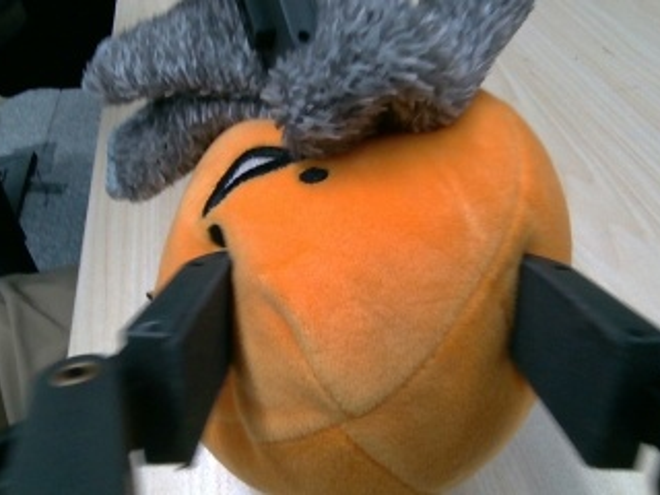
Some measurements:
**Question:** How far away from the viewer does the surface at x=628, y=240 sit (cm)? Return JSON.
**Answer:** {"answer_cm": 20.7}

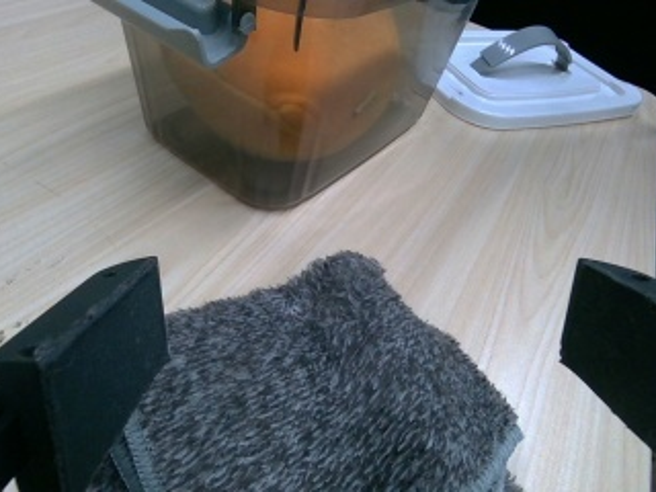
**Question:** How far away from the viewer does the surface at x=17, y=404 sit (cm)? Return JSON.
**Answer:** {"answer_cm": 5.8}

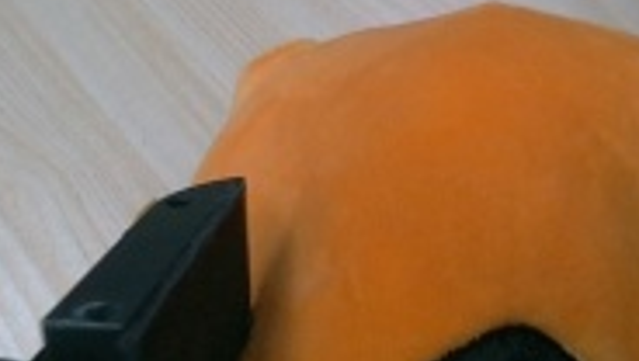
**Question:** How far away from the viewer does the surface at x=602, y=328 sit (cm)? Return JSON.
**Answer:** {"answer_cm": 8.4}

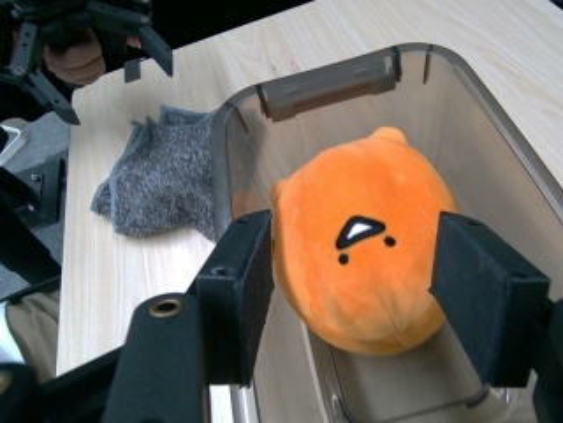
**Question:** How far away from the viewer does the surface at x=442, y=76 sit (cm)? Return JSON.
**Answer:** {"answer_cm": 24.0}

